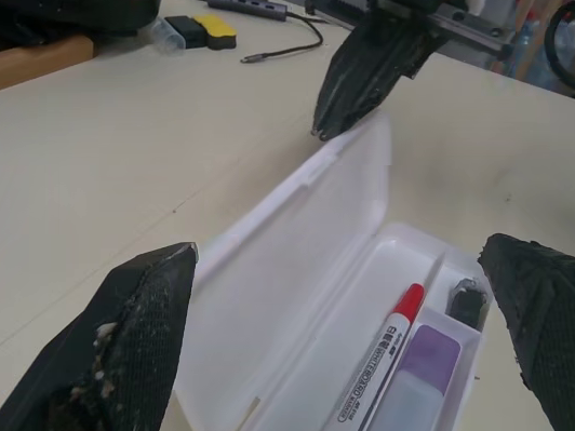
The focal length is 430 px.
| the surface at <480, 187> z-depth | 15.0in |
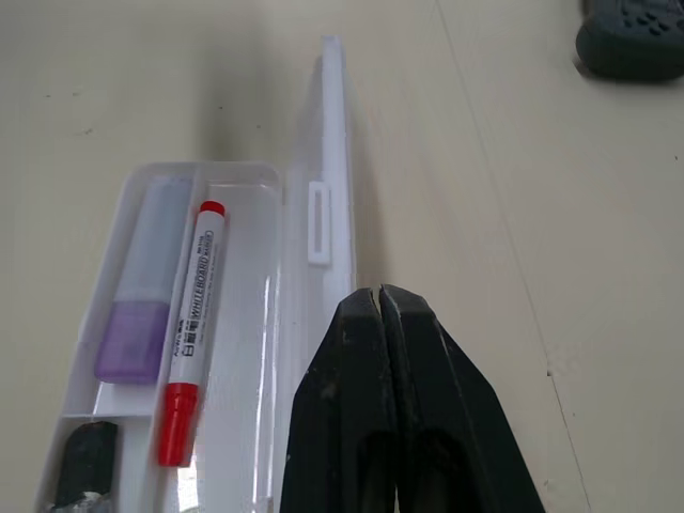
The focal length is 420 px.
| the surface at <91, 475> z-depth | 6.3in |
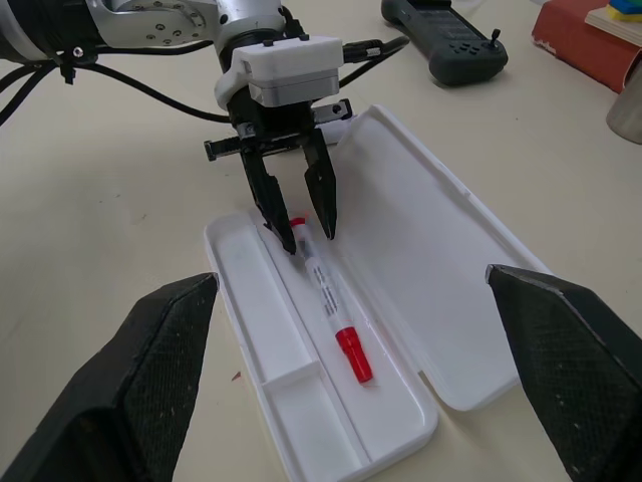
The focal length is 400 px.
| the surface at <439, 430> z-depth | 8.7in |
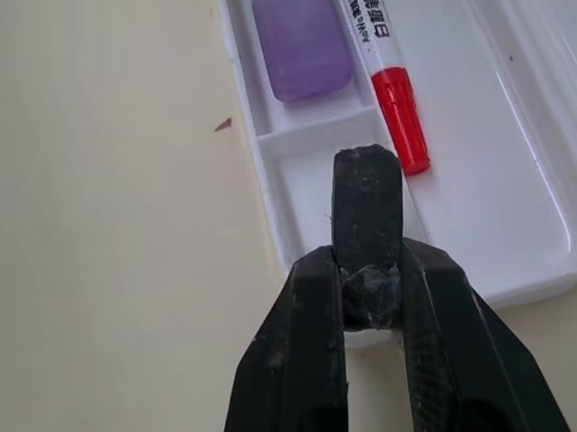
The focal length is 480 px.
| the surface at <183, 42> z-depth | 6.8in |
